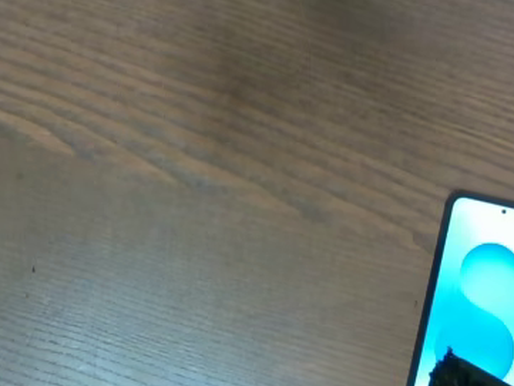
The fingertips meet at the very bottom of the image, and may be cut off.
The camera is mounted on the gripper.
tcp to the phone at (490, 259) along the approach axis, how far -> about 200mm
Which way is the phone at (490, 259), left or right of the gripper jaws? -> right
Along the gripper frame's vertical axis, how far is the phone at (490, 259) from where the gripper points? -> down 93mm
